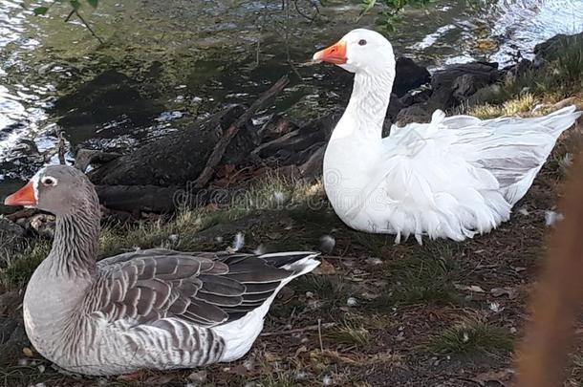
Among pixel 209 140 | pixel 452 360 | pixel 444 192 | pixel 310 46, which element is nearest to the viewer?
pixel 452 360

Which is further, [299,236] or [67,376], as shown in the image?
[299,236]

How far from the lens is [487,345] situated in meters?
3.58

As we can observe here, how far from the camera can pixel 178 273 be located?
3.66m

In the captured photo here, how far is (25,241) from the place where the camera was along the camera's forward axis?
6074 mm

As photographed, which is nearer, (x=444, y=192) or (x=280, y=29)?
(x=444, y=192)

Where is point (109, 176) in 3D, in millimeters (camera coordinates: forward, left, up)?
(7285, 1823, 172)

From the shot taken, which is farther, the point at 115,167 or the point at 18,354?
the point at 115,167

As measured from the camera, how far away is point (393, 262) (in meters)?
4.46

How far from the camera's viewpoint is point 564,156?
546cm

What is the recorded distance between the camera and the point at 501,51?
11859mm

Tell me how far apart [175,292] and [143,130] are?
6.01m

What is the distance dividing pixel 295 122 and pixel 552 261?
881 centimetres

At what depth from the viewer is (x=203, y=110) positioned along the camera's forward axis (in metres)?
9.73

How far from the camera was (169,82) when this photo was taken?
10.5 meters

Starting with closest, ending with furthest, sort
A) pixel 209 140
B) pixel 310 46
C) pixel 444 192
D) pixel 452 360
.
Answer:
pixel 452 360 < pixel 444 192 < pixel 209 140 < pixel 310 46

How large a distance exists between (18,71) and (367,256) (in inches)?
302

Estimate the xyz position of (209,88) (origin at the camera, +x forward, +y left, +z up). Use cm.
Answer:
(1036, 116, 150)

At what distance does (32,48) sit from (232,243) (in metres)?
7.89

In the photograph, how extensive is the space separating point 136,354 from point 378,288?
1490mm

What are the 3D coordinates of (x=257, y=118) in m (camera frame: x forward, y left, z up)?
(9.34, 0.44, 0.96)

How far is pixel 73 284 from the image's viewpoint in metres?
3.60

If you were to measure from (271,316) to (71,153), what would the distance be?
5325 mm
